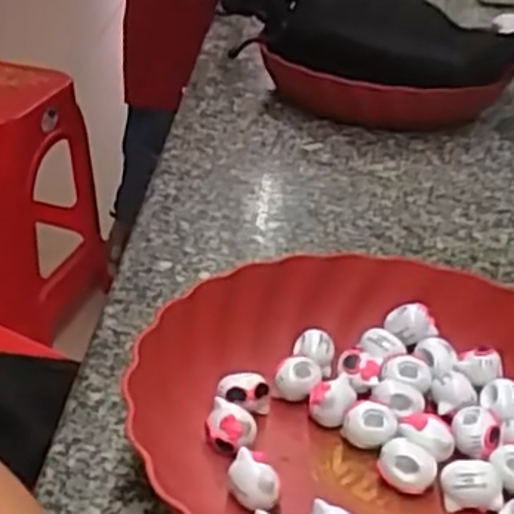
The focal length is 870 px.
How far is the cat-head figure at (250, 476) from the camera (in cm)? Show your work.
Opposite edges: (251, 450), (251, 512)
Real size: about 2.8 cm
Size in pixels = 512 - 450 = 62 px
Depth = focal length * real size / size in pixels = 870 * 2.8 / 62 = 39.3 cm
